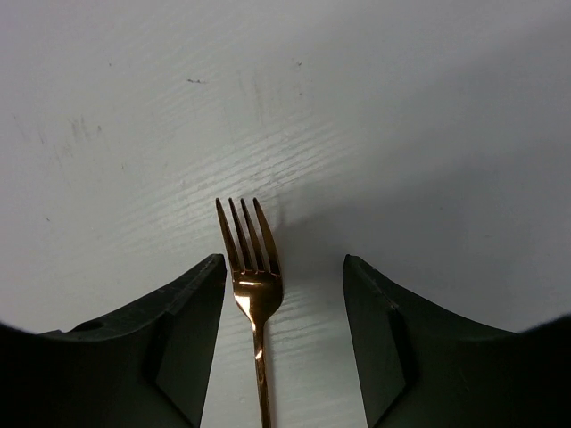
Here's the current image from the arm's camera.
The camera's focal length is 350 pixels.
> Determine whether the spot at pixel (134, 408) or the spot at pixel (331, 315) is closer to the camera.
the spot at pixel (134, 408)
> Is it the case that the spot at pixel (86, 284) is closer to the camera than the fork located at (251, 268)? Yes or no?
no
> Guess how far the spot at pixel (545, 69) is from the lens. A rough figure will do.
~125 millimeters
